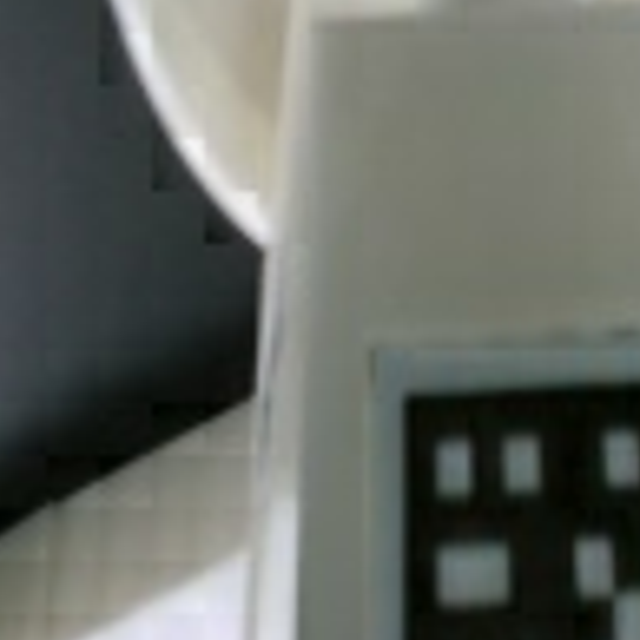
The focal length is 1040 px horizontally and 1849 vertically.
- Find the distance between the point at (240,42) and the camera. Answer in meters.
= 0.20
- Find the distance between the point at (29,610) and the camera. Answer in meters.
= 0.23
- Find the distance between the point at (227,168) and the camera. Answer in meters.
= 0.18
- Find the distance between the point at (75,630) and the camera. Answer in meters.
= 0.22
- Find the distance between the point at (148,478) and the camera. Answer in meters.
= 0.23
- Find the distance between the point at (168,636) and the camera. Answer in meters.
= 0.21
